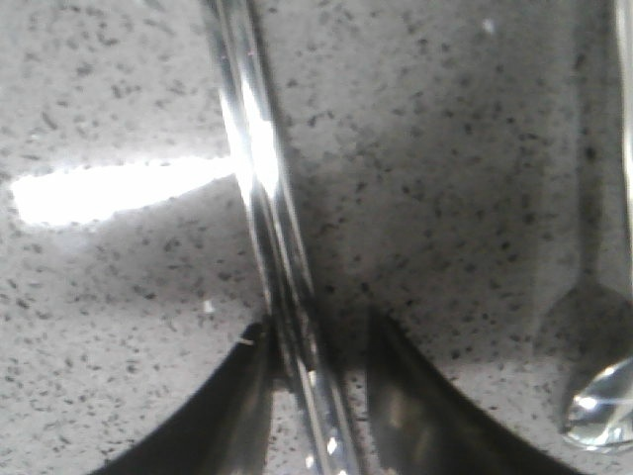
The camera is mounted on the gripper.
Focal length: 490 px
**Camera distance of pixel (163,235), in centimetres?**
Depth: 11.4 centimetres.

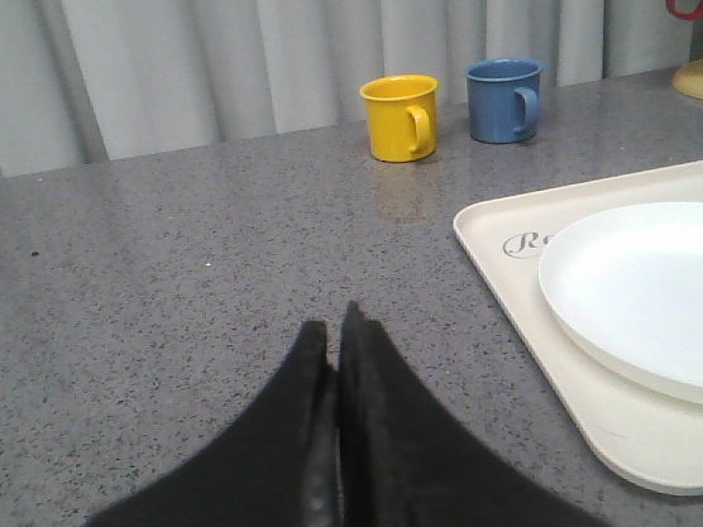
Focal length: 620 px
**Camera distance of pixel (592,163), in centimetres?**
Depth: 55.2 centimetres.

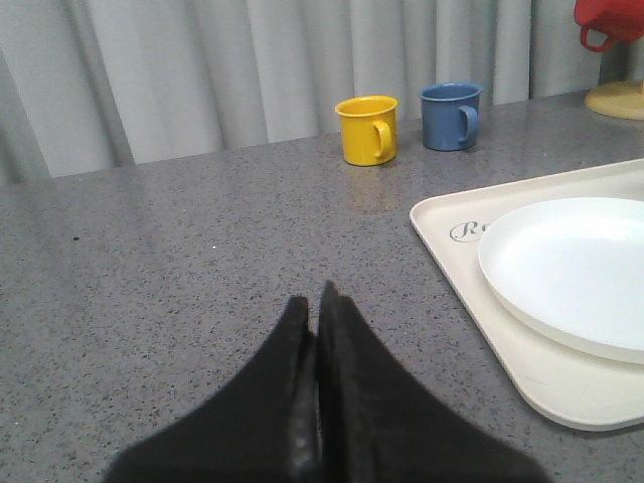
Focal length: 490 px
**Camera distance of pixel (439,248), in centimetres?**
Depth: 42.7 centimetres.

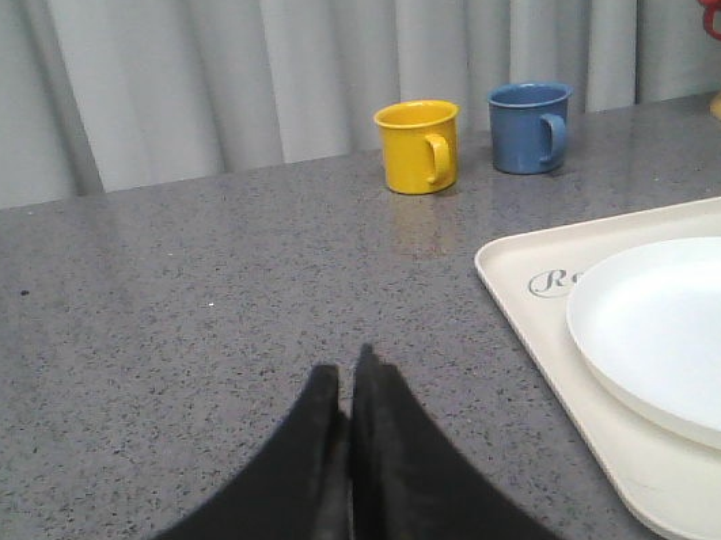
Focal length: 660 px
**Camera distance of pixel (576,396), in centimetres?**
Depth: 34.5 centimetres.

